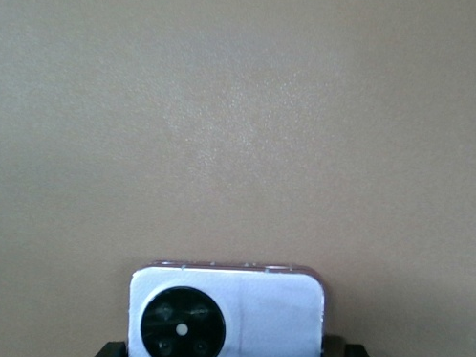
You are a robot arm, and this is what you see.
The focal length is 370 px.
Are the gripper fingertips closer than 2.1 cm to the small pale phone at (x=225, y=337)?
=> nope
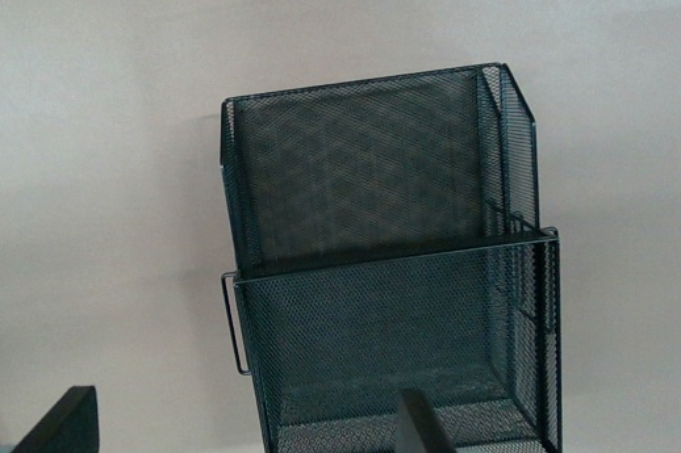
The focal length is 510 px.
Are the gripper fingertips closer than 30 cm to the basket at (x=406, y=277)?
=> nope
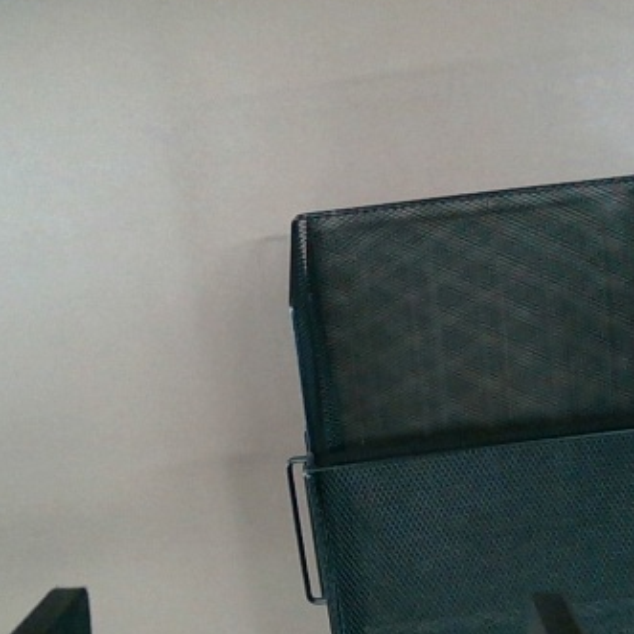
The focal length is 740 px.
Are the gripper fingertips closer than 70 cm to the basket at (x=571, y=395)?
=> yep
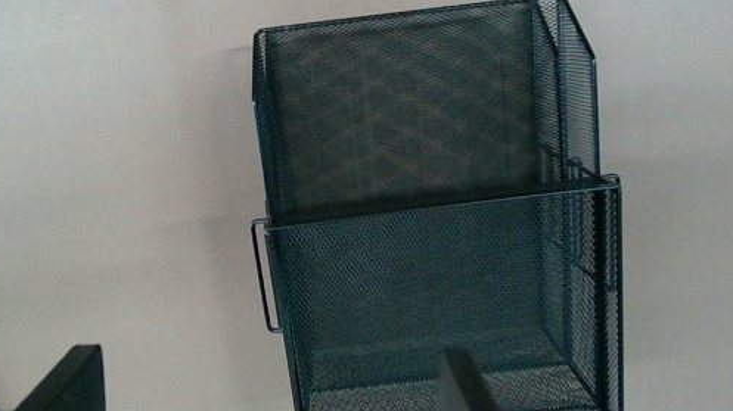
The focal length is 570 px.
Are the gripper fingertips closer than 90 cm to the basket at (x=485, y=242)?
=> yep
